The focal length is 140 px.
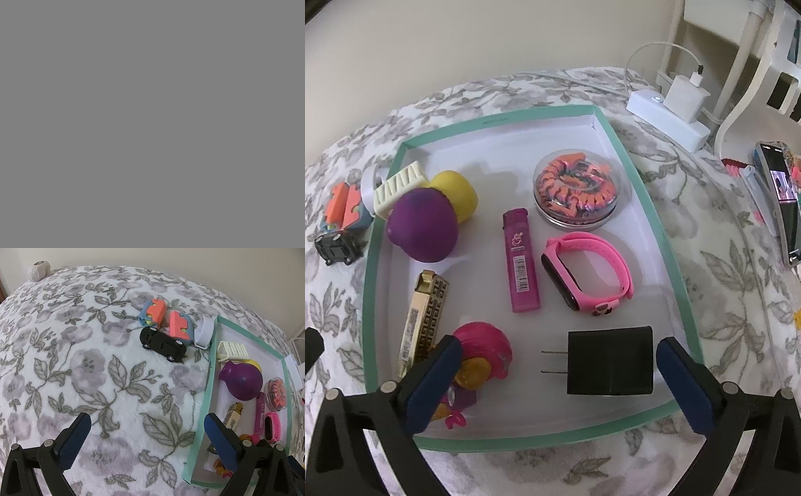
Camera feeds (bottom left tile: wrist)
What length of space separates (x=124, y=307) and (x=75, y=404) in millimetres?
212

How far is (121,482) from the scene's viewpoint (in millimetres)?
126

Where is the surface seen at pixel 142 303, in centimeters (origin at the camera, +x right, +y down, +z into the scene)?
(-2.0, -15.1, 27.4)

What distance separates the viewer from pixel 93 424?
0.16 m

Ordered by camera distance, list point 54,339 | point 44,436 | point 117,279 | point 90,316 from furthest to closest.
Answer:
point 117,279
point 90,316
point 54,339
point 44,436

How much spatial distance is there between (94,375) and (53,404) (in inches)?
3.07

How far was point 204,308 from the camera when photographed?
0.30m

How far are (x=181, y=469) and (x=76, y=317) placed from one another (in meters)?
0.32

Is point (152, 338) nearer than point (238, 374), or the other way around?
point (238, 374)

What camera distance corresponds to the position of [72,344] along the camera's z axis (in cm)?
20.6

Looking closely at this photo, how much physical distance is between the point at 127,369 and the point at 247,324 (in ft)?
1.15

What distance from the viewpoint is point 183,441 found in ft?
0.53

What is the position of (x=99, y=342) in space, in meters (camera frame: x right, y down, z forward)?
(-0.088, -0.049, 0.214)

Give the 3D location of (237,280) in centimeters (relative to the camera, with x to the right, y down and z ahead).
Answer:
(29.3, -31.3, 32.0)

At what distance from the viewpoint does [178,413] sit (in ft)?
0.58

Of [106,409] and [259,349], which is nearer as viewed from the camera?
[106,409]

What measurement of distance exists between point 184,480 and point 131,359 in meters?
0.19

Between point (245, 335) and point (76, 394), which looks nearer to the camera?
point (76, 394)

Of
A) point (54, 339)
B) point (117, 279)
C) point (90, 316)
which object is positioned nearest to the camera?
point (54, 339)

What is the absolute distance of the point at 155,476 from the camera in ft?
0.45

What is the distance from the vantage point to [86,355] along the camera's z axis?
20.0 centimetres

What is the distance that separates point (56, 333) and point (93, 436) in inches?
8.07

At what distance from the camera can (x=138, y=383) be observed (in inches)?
7.51
